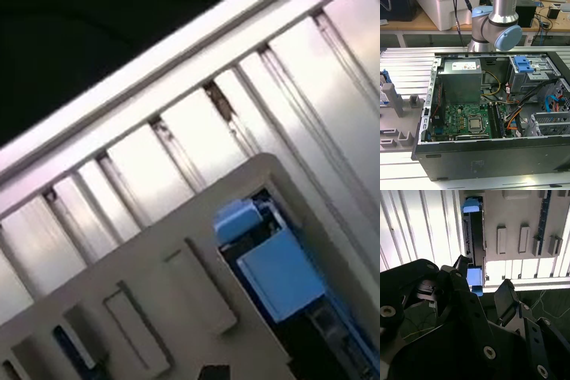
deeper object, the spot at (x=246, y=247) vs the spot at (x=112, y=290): The spot at (x=112, y=290).
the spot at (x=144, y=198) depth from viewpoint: 14.7 inches.
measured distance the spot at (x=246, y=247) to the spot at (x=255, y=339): 6.4 inches.
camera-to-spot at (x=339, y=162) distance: 14.0 inches.
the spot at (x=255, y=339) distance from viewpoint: 13.9 inches.
